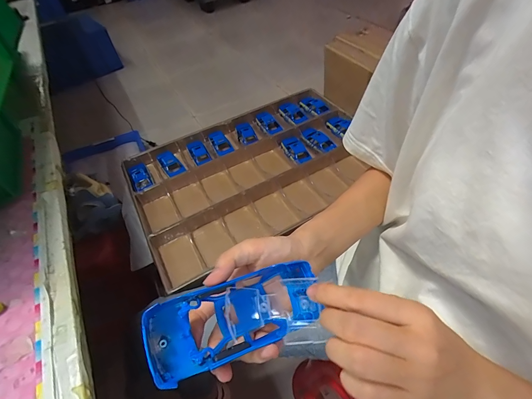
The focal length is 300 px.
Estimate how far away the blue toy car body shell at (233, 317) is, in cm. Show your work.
Edge pixels: (146, 356), (317, 277)
True span: about 14.5 cm
Apparent span = sqrt((317 - 146)^2 + (356 - 277)^2) = 188 px
Distance from the camera = focal length * true span / apparent span = 300 * 14.5 / 188 = 23.1 cm
